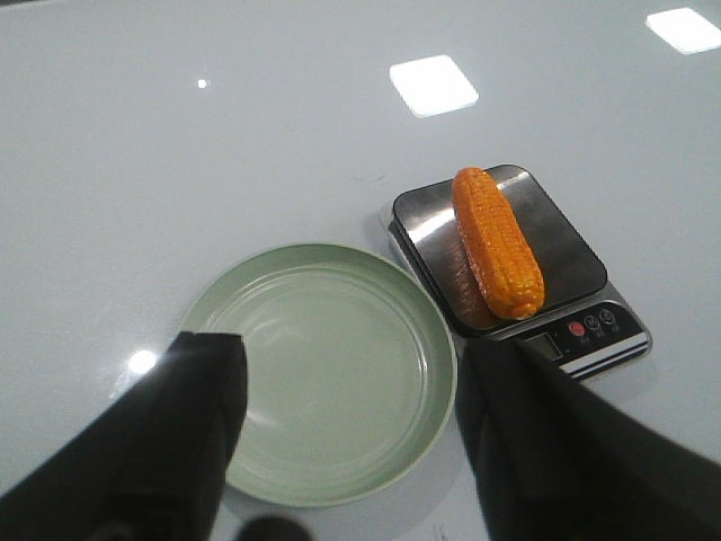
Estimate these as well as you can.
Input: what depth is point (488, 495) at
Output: 9.2 cm
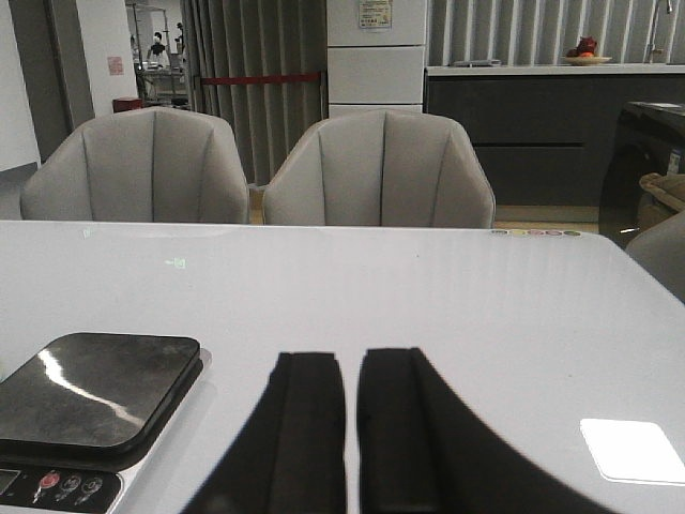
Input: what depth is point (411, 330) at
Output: 55.7 cm
